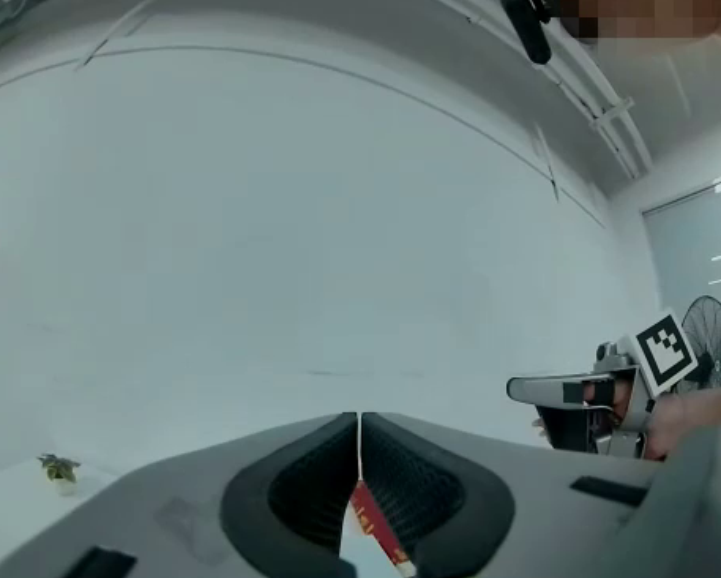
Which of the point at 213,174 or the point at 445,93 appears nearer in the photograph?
the point at 213,174

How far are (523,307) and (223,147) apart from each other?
113.2cm

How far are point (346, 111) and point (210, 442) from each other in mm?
1035

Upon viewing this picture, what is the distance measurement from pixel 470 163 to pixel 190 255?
1.035 meters

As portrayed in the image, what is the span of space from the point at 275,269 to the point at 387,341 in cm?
33.2

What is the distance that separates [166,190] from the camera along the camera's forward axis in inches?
18.83

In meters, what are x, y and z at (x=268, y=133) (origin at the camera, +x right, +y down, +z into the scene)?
(-0.264, -0.458, 0.601)

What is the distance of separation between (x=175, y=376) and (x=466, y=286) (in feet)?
2.706

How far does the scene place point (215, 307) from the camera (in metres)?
0.479

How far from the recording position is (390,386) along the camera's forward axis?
579 millimetres

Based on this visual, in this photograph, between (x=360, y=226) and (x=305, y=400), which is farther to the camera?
(x=360, y=226)

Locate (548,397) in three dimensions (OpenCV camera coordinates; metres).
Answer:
(0.170, 0.096, 0.172)

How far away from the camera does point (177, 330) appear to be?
44.0 cm

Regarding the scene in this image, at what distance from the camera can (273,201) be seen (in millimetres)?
570

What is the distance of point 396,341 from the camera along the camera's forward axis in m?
0.609

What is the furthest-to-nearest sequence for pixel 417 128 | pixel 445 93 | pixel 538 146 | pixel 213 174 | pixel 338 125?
pixel 538 146, pixel 445 93, pixel 417 128, pixel 338 125, pixel 213 174

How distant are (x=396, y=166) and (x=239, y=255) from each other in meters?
0.555

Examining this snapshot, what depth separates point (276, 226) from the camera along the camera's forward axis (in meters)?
0.561

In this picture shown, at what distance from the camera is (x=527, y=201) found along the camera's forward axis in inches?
38.70

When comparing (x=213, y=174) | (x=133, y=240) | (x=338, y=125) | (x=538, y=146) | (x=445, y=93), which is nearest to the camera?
(x=133, y=240)

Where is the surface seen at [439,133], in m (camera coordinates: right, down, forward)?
(0.321, -0.630, 0.848)

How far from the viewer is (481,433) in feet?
2.113
